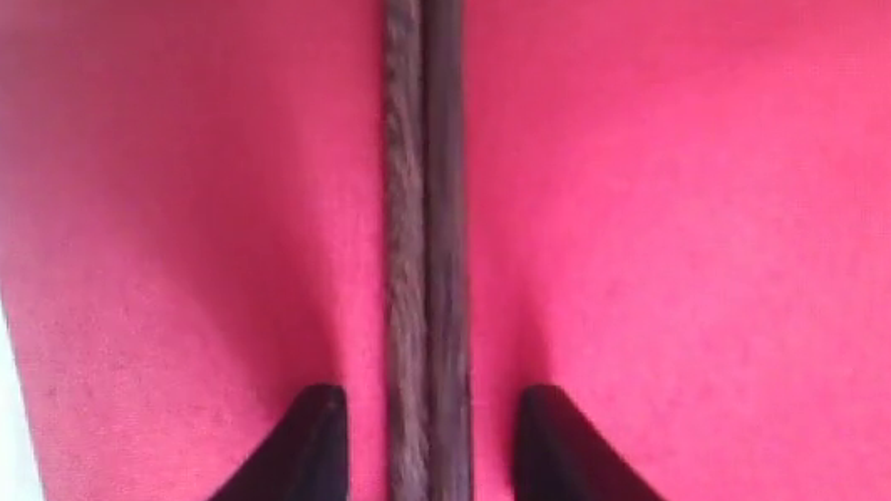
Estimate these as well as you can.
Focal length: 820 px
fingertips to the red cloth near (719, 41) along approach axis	0.8 inches.
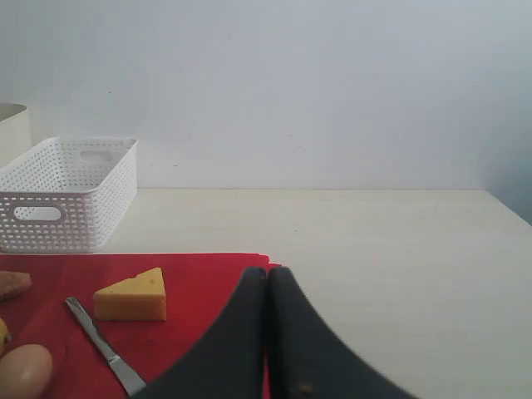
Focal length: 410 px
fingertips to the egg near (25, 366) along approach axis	5.9 inches.
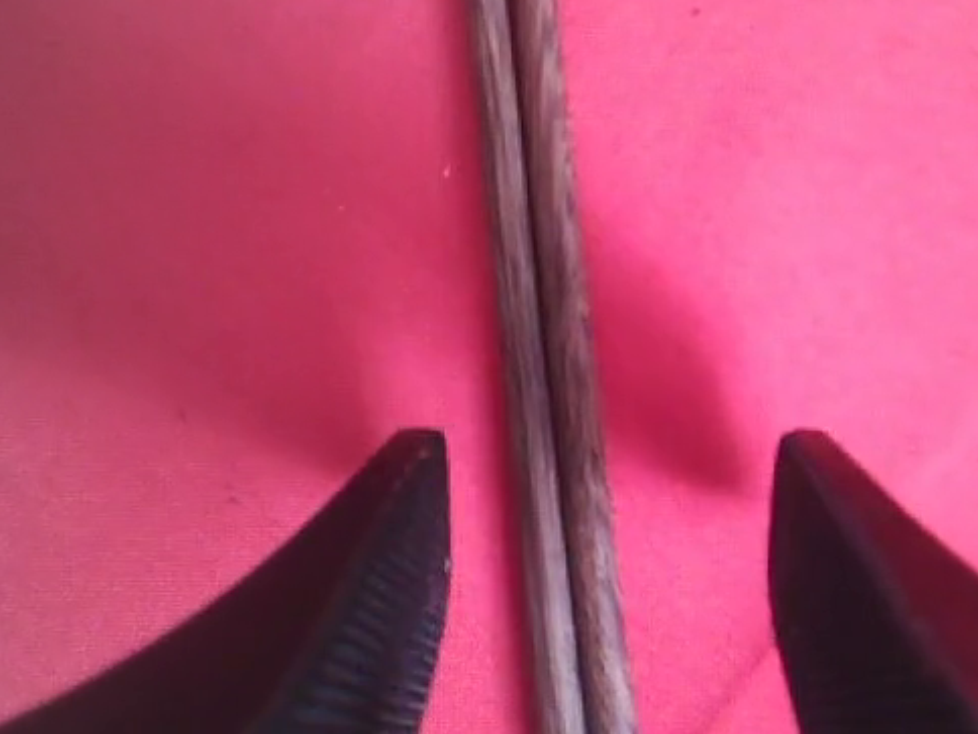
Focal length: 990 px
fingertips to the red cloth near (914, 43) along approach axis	1.2 inches.
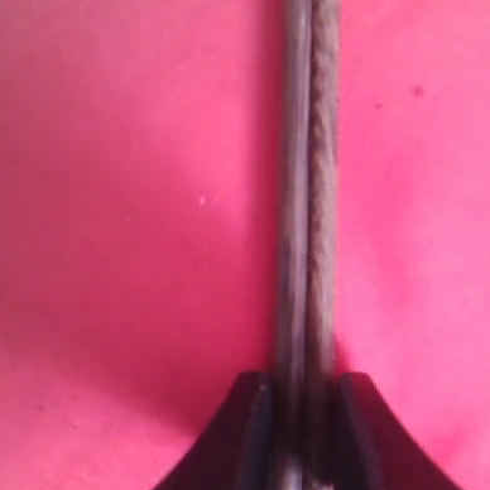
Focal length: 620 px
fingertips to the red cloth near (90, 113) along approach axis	0.7 inches.
